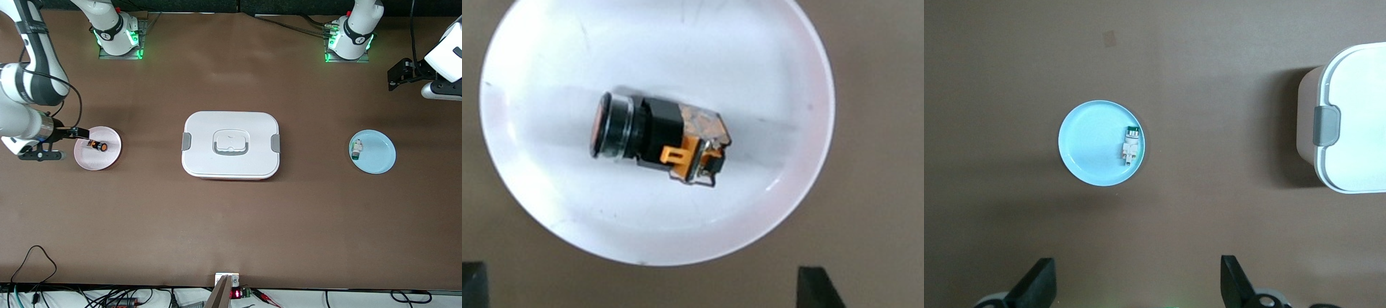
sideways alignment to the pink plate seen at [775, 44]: Right by 6.1 cm
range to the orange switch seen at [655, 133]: 26.1 cm
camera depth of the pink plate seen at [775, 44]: 27.8 cm
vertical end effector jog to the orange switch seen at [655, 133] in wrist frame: Up by 2.5 cm
